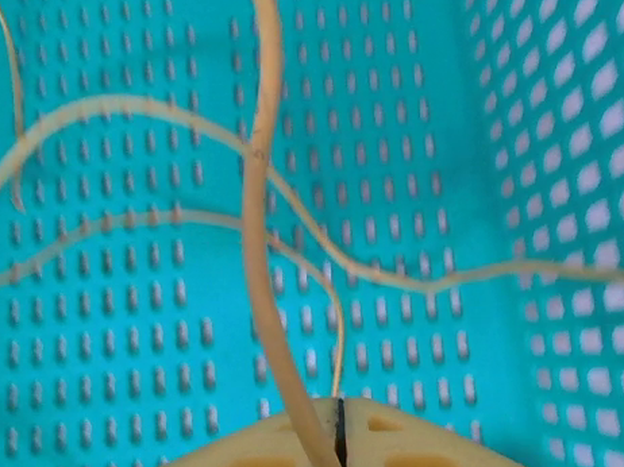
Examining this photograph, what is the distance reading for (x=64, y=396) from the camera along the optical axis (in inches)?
7.59

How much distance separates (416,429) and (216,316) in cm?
12.6

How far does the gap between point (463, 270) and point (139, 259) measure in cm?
11.9

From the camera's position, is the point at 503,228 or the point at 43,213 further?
the point at 43,213

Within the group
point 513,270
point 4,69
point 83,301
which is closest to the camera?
point 513,270

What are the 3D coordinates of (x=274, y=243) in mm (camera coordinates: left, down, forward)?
(13, 4, 196)

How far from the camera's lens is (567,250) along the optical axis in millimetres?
148

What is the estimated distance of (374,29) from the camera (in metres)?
0.213

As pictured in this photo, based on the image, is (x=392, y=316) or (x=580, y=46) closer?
(x=580, y=46)

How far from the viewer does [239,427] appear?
0.609ft

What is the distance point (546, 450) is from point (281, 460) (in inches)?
5.09

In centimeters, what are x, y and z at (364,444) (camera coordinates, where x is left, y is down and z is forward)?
(-0.7, 2.9, 7.4)

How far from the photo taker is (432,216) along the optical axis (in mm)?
194

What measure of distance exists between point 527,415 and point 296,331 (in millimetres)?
83

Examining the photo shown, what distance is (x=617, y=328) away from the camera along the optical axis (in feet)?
0.429

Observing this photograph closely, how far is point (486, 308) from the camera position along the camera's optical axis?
18.4cm

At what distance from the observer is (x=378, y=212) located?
0.645 feet

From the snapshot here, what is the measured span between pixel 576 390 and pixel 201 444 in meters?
0.123

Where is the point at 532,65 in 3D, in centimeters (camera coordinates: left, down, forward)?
(-6.8, -5.2, 15.9)

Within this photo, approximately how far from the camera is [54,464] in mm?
188

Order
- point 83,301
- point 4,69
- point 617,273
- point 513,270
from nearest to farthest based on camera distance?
point 617,273, point 513,270, point 83,301, point 4,69

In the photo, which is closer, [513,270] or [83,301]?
[513,270]

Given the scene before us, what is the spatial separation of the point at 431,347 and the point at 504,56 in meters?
0.103
